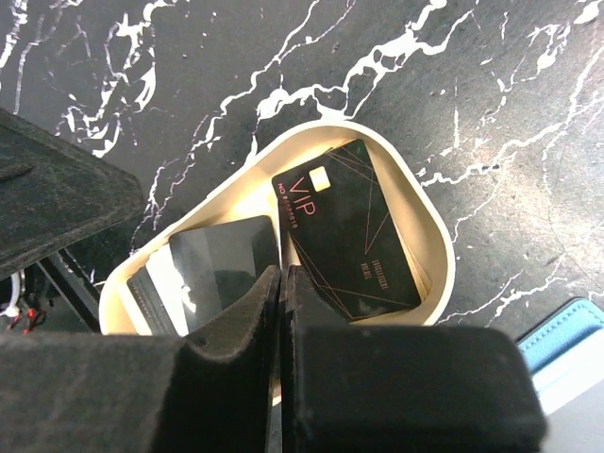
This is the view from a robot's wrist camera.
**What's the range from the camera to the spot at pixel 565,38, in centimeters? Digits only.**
16

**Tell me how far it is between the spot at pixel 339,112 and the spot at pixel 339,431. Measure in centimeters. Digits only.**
18

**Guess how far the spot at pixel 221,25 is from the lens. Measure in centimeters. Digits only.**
21

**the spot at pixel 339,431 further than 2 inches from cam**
no

